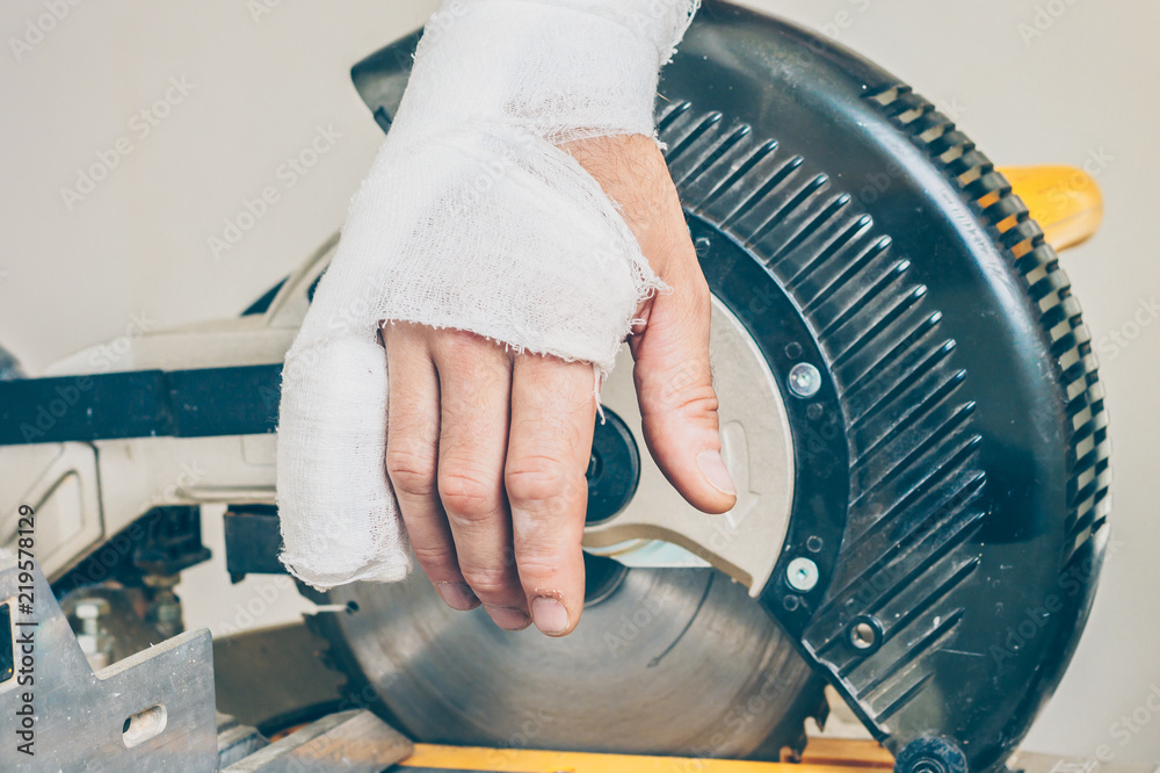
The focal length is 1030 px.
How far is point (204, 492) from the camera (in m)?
0.427
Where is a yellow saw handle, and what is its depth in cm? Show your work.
Pixel: (1059, 201)
Edges: (1008, 166), (1095, 231)
Size in the image = √((1095 - 1008)² + (231 - 166)²) = 109 px
Physical size ≈ 4.3 cm
Distance from the camera = focal length · physical size / size in the image = 1030 · 4.3 / 109 = 40.6 cm
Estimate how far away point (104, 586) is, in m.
0.493
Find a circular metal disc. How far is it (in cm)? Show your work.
Pixel: (588, 673)
Edges: (345, 645), (818, 684)
Size in the image = √((818 - 345)² + (684 - 645)²) = 475 px
Physical size ≈ 20.6 cm
Distance from the camera = focal length · physical size / size in the image = 1030 · 20.6 / 475 = 44.7 cm
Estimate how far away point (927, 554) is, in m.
0.358
